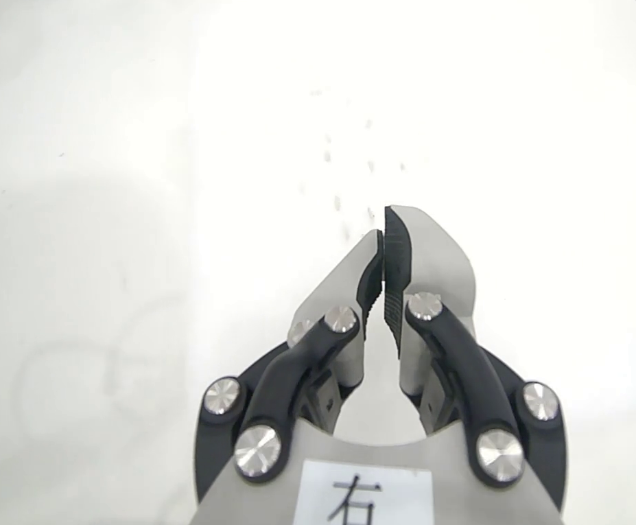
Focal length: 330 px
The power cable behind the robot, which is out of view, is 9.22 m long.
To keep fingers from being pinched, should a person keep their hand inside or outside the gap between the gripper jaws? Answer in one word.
Outside
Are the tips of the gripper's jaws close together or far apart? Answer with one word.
Together
Distance from camera: which is greater, the table at (541, 89) or point (23, 39)?
Farther: point (23, 39)
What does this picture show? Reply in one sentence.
A grey and black robotic gripper with a labelled body points towards a bright white surface that has a few small faint marks on it.
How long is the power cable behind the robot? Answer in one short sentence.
The power cable is 9.22 m long.
Which has the lower depth value, point (17, 300) or the white label at (363, 506)?
Pretty sure it's the white label at (363, 506).
